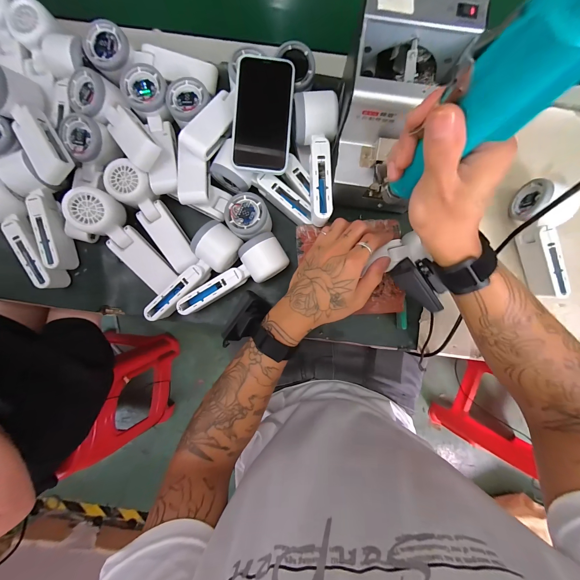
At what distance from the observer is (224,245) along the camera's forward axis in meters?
0.349

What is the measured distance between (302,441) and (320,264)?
0.228m

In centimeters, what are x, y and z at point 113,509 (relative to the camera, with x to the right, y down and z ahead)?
(-73.5, 91.3, 106.3)

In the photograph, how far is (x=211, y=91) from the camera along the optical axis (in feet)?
1.248

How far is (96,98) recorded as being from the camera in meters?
0.347

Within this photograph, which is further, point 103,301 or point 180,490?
point 103,301

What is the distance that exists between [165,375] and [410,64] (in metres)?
1.053

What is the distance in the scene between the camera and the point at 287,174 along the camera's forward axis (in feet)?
1.160

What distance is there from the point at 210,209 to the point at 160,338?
86.0 cm

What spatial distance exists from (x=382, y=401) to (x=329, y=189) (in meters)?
0.399

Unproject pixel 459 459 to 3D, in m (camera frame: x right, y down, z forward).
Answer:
(0.741, 0.741, 1.118)

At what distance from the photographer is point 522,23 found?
0.117m

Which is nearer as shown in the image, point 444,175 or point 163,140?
point 444,175

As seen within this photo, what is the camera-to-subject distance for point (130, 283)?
1.229 feet

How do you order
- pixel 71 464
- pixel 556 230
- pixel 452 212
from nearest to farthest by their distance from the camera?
pixel 452 212 < pixel 556 230 < pixel 71 464

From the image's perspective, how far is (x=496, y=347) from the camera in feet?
0.902

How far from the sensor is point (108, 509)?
1057 mm

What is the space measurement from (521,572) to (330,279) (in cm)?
27.4

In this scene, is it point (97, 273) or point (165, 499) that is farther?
point (97, 273)

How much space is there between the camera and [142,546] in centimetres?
24.1

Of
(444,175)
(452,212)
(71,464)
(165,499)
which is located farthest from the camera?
(71,464)

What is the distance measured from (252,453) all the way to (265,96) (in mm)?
568

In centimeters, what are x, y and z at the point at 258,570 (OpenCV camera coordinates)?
(-2.5, 22.2, 20.3)
